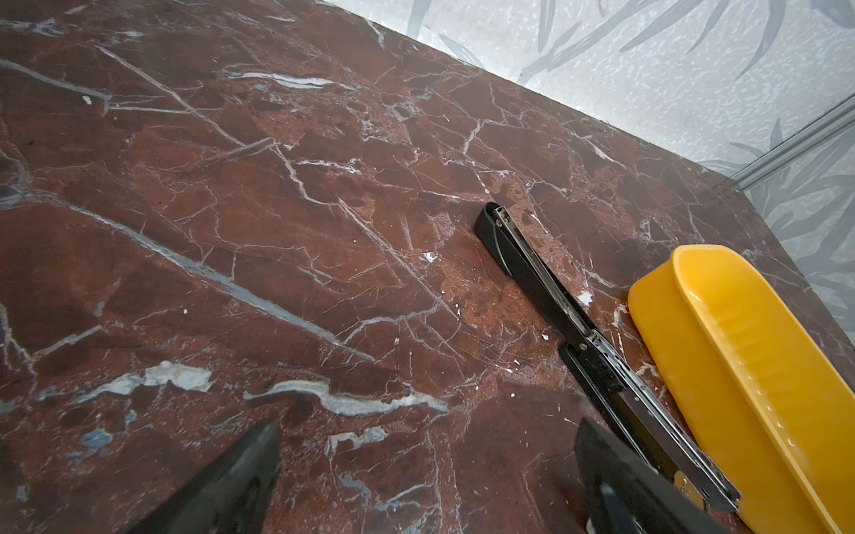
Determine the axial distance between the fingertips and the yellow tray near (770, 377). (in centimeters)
Around 17.4 centimeters forward.
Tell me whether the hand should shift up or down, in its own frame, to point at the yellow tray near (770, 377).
Shift down.
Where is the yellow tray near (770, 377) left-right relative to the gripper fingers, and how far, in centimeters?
Looks like 37.7 centimeters right.
